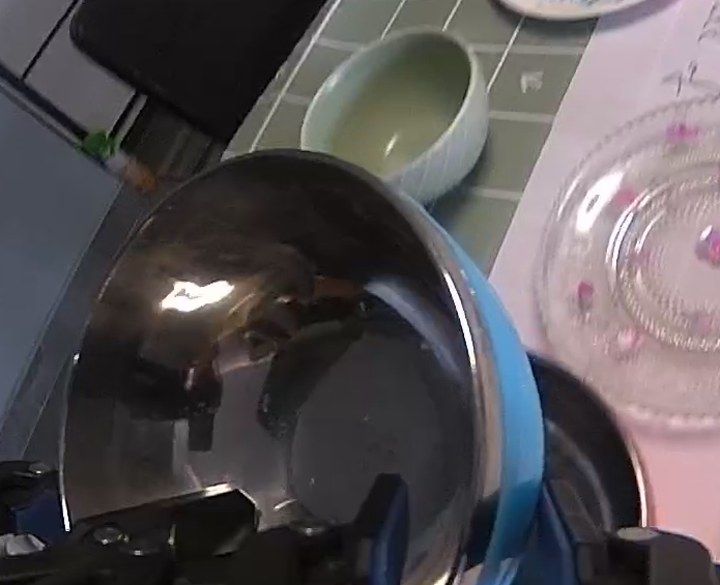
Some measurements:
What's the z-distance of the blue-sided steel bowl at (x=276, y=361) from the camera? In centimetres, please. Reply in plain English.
I'd estimate 20.5 centimetres.

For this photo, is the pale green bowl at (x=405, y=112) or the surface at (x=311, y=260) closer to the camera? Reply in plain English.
The surface at (x=311, y=260).

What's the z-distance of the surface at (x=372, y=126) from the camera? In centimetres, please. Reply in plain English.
I'd estimate 41.7 centimetres.

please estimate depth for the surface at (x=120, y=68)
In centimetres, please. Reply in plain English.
About 47.5 centimetres from the camera.

